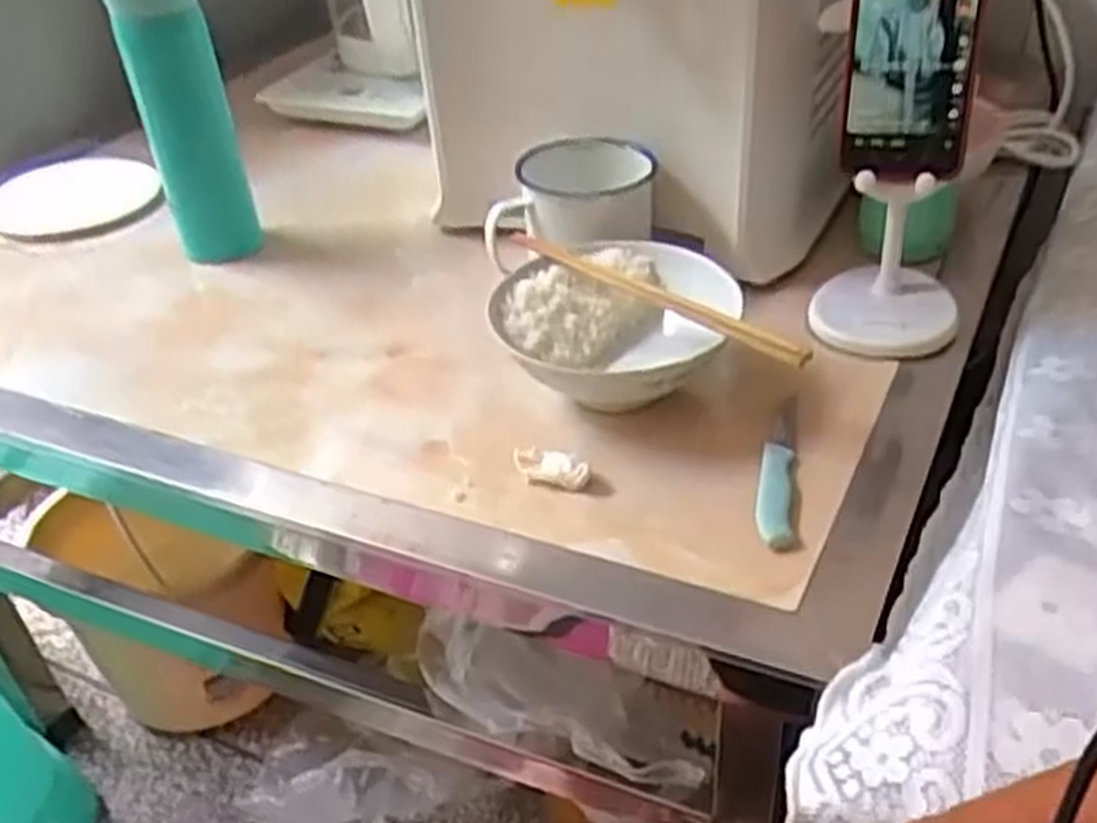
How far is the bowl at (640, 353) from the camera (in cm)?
65.0
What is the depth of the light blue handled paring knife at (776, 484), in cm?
60.3
